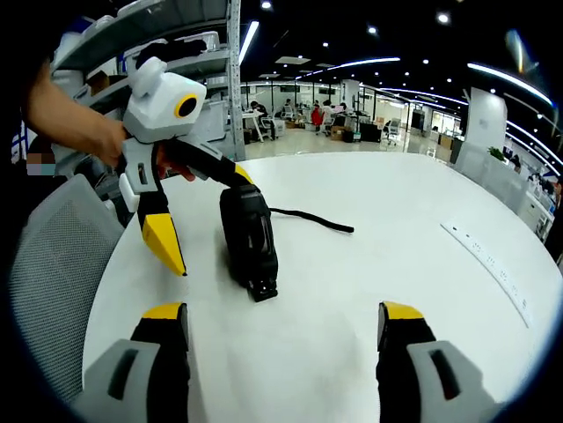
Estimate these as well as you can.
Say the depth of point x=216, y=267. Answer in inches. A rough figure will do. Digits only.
8
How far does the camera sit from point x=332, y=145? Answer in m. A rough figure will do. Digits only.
3.71
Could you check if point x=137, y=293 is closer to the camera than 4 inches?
No
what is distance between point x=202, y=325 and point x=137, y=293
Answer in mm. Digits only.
104
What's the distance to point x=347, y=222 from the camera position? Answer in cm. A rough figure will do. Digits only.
28
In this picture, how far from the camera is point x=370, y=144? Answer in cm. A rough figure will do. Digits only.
397
